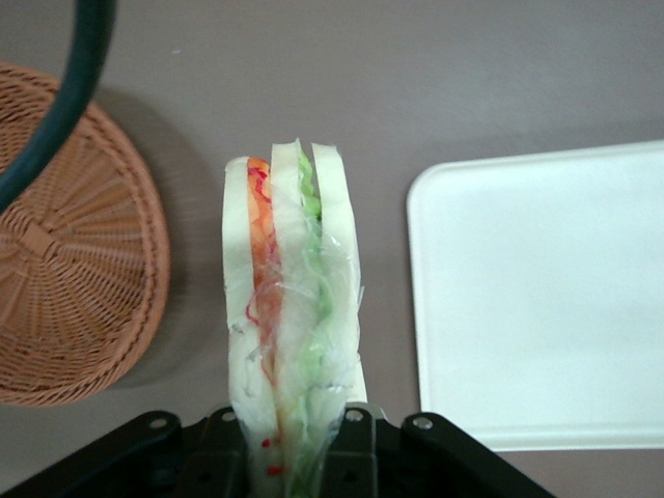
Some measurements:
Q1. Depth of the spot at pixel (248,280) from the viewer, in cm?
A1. 12.1

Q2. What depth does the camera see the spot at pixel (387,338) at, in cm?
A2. 37.4

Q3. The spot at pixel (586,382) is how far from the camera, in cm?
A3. 35.9

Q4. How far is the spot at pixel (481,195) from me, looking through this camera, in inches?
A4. 13.3

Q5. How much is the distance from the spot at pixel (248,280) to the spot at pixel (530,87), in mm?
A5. 308

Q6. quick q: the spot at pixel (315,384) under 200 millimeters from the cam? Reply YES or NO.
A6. YES.

